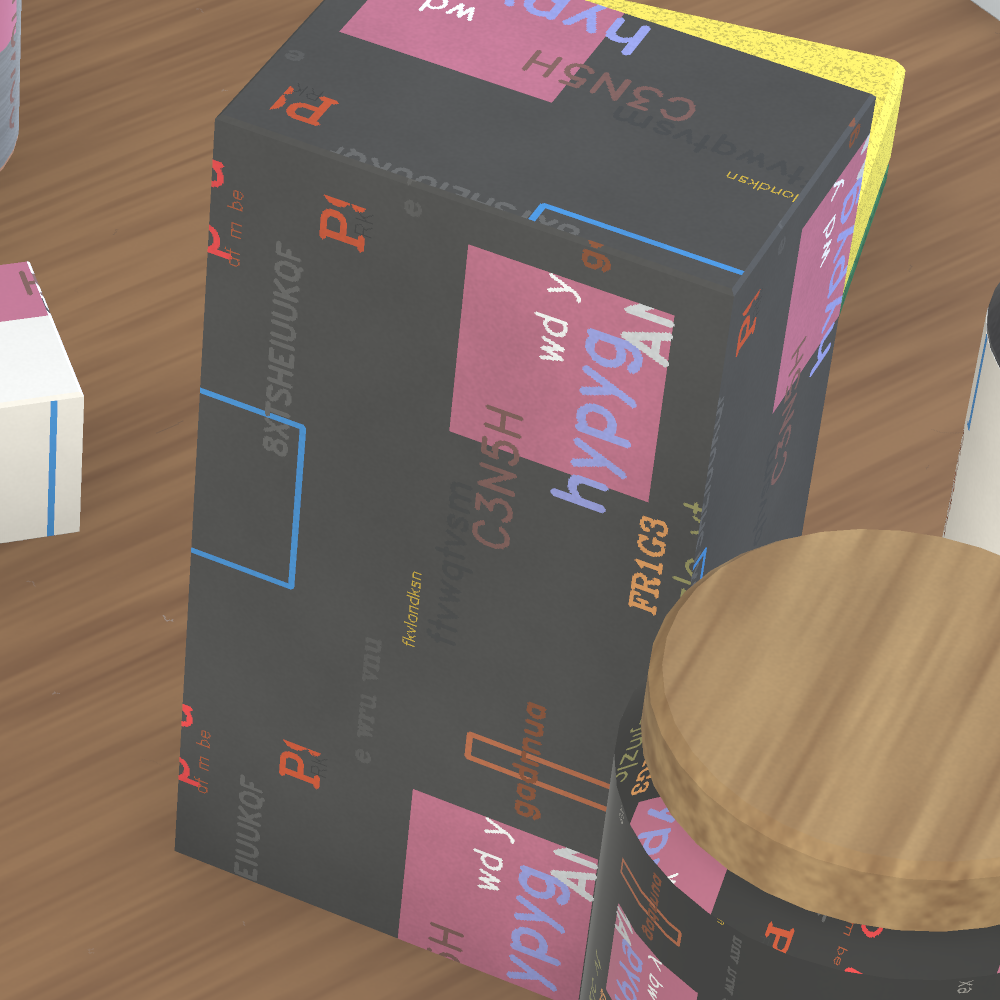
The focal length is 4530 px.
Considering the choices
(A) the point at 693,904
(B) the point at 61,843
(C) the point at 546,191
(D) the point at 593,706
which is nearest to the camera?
(A) the point at 693,904

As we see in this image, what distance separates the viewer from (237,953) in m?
0.855

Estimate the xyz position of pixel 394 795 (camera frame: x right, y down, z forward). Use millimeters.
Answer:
(-20, 55, 838)

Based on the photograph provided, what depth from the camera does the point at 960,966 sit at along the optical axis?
2.269 ft

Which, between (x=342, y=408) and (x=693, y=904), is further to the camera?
(x=342, y=408)

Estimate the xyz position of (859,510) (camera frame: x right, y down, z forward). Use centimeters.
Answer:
(7.7, 0.2, 97.0)

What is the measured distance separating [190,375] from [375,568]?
18.9cm

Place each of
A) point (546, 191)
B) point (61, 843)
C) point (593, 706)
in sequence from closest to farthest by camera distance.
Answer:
point (546, 191) → point (593, 706) → point (61, 843)

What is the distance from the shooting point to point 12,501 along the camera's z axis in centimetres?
93.1

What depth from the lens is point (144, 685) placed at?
2.984 feet

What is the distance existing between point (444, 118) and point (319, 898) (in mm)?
173

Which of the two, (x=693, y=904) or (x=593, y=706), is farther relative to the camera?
(x=593, y=706)

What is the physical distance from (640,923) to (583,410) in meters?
0.096

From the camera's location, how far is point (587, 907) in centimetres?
83.4

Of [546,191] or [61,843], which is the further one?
[61,843]

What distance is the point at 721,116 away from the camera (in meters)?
0.773

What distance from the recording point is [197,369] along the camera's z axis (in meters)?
0.988

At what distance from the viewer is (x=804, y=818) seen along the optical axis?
686mm

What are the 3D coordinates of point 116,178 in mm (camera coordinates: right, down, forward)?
(-88, -74, 1038)

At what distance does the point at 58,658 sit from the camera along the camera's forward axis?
913 mm

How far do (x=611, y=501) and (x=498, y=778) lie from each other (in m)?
0.074

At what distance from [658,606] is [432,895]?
96mm

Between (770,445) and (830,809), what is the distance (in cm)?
12.3
